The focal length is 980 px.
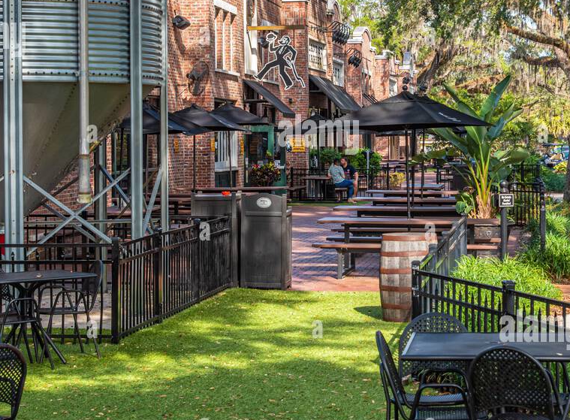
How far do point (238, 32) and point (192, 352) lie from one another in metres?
22.7

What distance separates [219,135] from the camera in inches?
1240

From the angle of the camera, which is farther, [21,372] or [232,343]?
[232,343]

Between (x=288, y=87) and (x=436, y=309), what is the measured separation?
2561 centimetres

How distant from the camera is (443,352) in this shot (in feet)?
21.9

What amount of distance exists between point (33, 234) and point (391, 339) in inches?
313

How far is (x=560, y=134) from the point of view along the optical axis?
235ft

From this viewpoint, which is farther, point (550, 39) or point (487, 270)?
point (550, 39)

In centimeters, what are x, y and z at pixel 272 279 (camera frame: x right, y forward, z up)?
(-18, 1509, -105)

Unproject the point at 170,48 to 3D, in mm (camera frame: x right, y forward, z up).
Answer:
(-3197, 27384, 4496)

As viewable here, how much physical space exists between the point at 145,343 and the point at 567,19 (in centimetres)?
3498

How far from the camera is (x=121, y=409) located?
8.52 m

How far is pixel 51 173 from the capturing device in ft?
47.5

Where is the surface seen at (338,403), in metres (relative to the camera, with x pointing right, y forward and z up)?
(0.46, 8.61, -1.67)

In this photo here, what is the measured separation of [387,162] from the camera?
42201 millimetres

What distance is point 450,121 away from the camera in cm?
1679

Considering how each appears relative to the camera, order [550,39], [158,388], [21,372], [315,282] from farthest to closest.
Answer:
[550,39] > [315,282] > [158,388] > [21,372]

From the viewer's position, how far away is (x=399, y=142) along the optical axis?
229 feet

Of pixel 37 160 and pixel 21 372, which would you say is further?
pixel 37 160

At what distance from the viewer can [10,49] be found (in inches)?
504

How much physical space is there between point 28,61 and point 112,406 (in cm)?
604

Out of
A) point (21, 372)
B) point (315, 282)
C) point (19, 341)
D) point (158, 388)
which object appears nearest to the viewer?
point (21, 372)

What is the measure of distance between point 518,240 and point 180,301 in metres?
8.72
